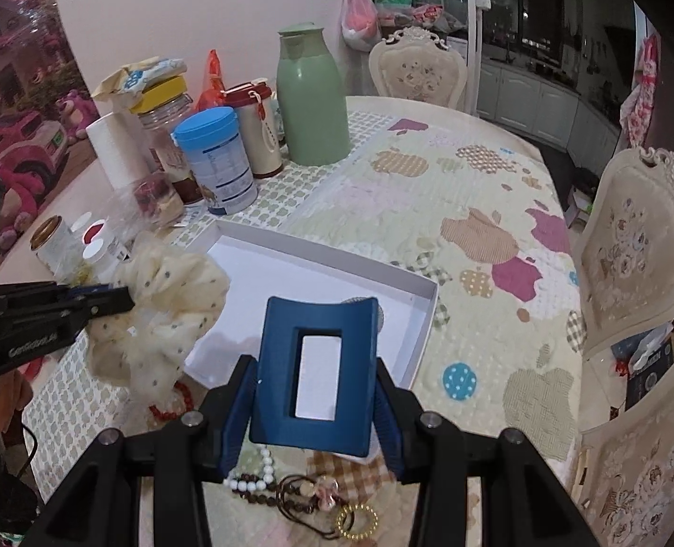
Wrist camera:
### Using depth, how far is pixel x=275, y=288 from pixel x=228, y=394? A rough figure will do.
0.28 m

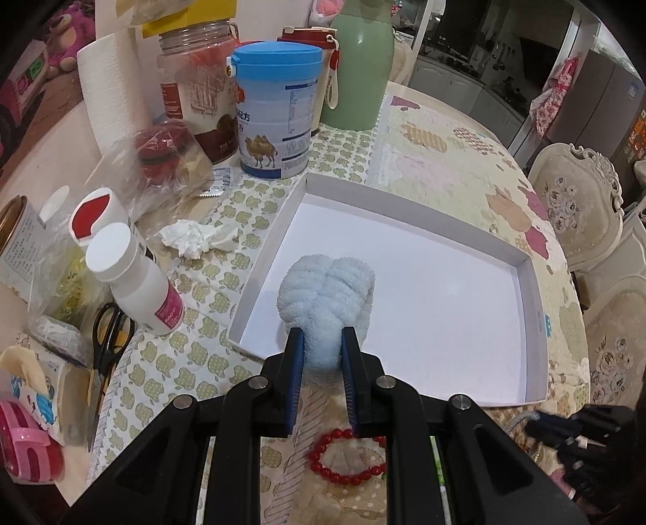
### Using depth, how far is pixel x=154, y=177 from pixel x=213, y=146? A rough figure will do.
0.11 m

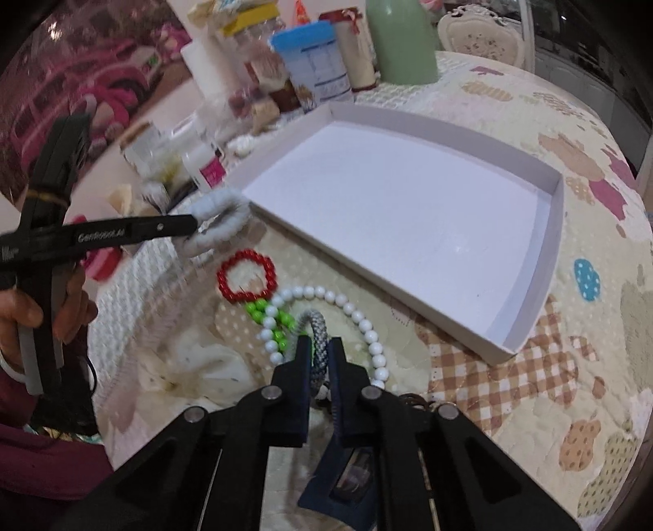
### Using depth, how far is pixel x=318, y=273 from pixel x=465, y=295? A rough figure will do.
0.12 m

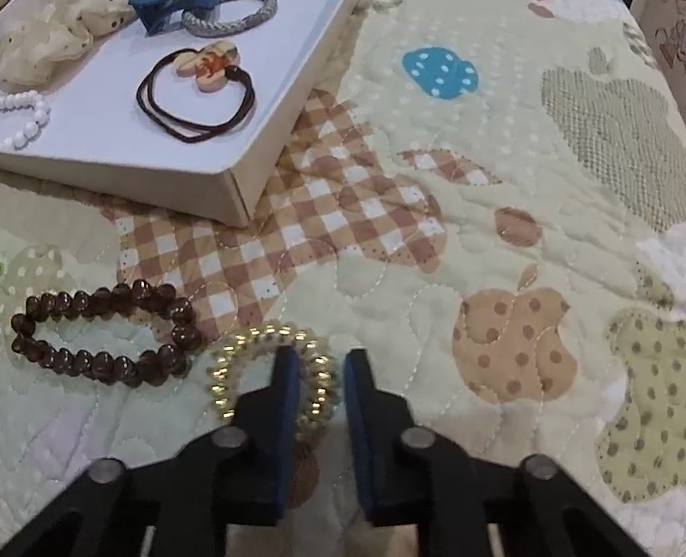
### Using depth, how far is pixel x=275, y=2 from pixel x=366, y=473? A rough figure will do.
0.25 m

